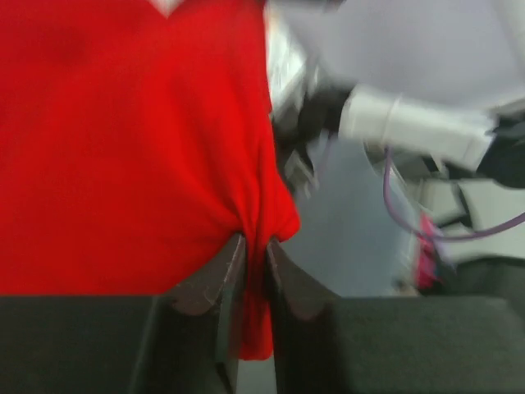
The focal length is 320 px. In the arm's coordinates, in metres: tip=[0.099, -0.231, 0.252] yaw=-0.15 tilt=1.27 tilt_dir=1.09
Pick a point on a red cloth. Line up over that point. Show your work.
Red cloth: pixel (137, 156)
Going straight down, the gripper lands at: (78, 259)
Offset right in the image ~ -0.040 m, after correcting for the viewing angle (in raw pixels, the point is right of the landing spot)
Offset up in the image ~ 0.040 m
Image right, in the arm's axes = (cos(yaw), sin(yaw)) = (cos(-0.15), sin(-0.15)) = (0.989, -0.149)
Image up, in the arm's axes = (-sin(yaw), cos(yaw)) = (0.149, 0.989)
Move = offset right * image right + offset up * image up = -0.040 * (0.989, -0.149) + 0.040 * (0.149, 0.989) = (-0.034, 0.046) m
New position = tip + move = (0.099, -0.231) + (-0.034, 0.046) = (0.065, -0.185) m
Length of the move = sqrt((-0.034)**2 + 0.046**2) = 0.057 m
Lined up before moving (within 0.02 m)? 0.057 >= 0.02, so no
